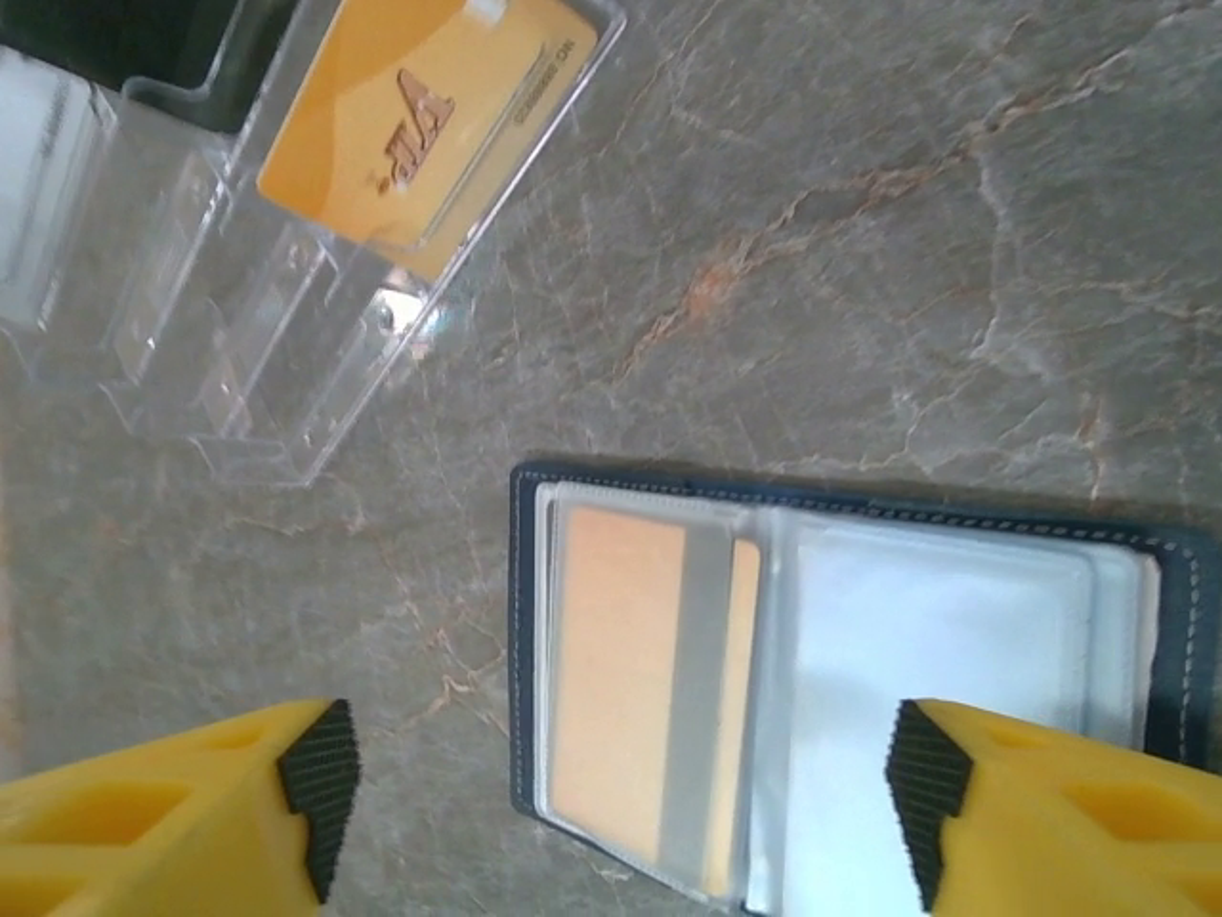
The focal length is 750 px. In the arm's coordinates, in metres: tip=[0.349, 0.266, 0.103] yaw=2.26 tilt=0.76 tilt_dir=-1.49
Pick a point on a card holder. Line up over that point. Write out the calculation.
Card holder: pixel (936, 650)
Spot straight below the gripper: (849, 608)
Error right in the picture: about 0.018 m
Error up in the picture: about -0.005 m
Picture right, in the arm's axes = (cos(yaw), sin(yaw)) = (cos(2.26), sin(2.26)) = (-0.636, 0.772)
Picture up, in the arm's axes = (-sin(yaw), cos(yaw)) = (-0.772, -0.636)
Move = error right * picture right + error up * picture up = 0.018 * (-0.636, 0.772) + (-0.005) * (-0.772, -0.636) = (-0.008, 0.017) m
Target = tip + move = (0.349, 0.266) + (-0.008, 0.017) = (0.341, 0.283) m
Distance to move = sqrt((-0.008)^2 + 0.017^2) = 0.019 m
Lined up before moving (within 0.02 m)? 0.019 < 0.02, so yes
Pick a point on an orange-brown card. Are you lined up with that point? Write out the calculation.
Orange-brown card: pixel (640, 688)
Spot straight below the gripper: (849, 608)
Error right in the picture: about -0.051 m
Error up in the picture: about -0.028 m
Picture right, in the arm's axes = (cos(yaw), sin(yaw)) = (cos(2.26), sin(2.26)) = (-0.636, 0.772)
Picture up, in the arm's axes = (-sin(yaw), cos(yaw)) = (-0.772, -0.636)
Move = error right * picture right + error up * picture up = -0.051 * (-0.636, 0.772) + (-0.028) * (-0.772, -0.636) = (0.054, -0.022) m
Target = tip + move = (0.349, 0.266) + (0.054, -0.022) = (0.403, 0.244) m
Distance to move = sqrt(0.054^2 + (-0.022)^2) = 0.058 m
Lined up (within 0.02 m)? 0.058 >= 0.02, so no
